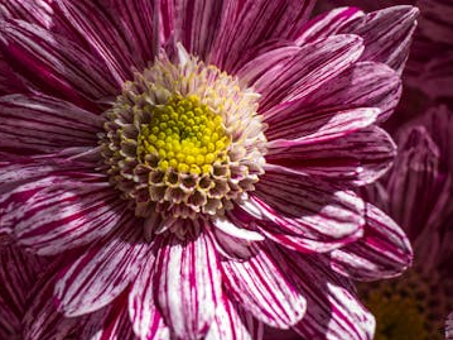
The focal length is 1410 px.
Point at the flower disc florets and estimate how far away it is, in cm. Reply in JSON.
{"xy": [183, 143], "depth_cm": 17.0}
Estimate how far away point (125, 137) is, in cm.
16.9
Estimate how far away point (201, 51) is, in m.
0.170
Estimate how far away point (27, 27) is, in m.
0.161
